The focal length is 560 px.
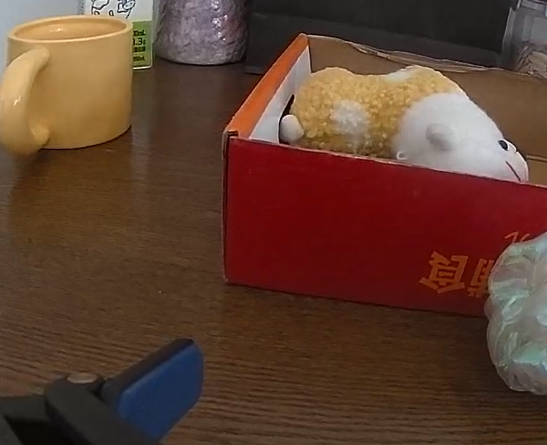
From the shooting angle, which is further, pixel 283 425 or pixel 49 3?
pixel 49 3

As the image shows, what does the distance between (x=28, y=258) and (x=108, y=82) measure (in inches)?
6.11

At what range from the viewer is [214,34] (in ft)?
1.89

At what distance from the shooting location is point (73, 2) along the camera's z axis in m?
0.68

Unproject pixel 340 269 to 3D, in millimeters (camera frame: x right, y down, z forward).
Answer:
(28, 20, 238)

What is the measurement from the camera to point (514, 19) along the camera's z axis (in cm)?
51.7

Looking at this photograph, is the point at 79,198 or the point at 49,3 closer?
the point at 79,198

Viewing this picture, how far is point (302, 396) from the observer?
0.20 m

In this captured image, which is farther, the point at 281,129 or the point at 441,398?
the point at 281,129

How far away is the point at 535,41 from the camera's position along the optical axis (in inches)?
19.94

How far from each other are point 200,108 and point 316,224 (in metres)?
0.27

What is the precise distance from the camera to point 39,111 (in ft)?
1.16

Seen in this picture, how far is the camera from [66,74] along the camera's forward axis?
1.133 ft

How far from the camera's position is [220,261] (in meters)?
0.27

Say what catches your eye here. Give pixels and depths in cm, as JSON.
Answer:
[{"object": "dark wooden table", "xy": [10, 274], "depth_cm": 24.8}]

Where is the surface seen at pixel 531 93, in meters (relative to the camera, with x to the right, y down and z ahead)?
(0.200, -0.102, 0.399)

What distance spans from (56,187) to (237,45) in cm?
32.9
